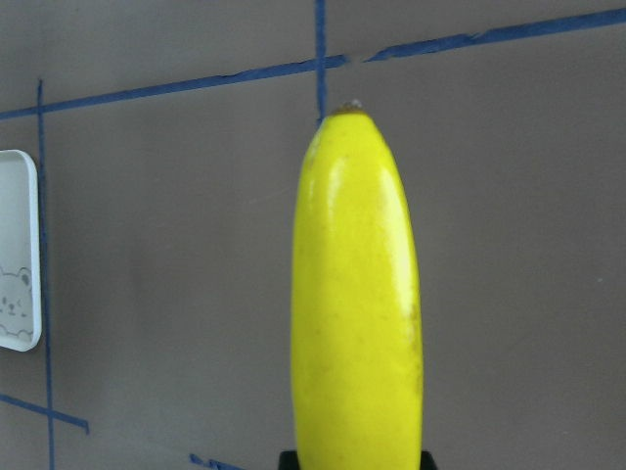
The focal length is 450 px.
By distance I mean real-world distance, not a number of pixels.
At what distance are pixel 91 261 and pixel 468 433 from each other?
0.454 metres

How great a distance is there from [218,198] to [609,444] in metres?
0.384

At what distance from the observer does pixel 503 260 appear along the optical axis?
34.3 centimetres

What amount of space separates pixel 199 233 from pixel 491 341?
29.7 cm

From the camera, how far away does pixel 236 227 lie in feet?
1.480

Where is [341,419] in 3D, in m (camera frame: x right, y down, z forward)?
(0.007, 0.046, 0.113)

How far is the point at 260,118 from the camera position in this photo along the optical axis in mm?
433

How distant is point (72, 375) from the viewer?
0.575 m

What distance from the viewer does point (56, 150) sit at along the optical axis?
569 mm

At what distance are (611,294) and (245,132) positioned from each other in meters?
0.334

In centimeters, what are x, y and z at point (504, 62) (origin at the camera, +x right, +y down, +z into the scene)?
(14.1, -12.7, 33.6)

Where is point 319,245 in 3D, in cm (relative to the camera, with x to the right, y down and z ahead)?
(0.1, 0.3, 11.9)

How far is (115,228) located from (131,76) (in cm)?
17.3

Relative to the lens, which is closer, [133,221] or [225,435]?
[225,435]

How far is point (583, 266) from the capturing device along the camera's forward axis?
320 millimetres

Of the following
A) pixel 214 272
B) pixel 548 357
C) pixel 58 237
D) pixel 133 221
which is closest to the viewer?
pixel 548 357

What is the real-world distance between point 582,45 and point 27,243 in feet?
2.144

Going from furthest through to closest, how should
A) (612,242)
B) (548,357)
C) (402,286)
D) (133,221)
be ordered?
(133,221) → (548,357) → (612,242) → (402,286)

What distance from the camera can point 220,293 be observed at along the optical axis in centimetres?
46.4

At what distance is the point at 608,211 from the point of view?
0.311 metres

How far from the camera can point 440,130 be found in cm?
35.9

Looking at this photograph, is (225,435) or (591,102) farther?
(225,435)

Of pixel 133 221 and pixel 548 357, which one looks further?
pixel 133 221
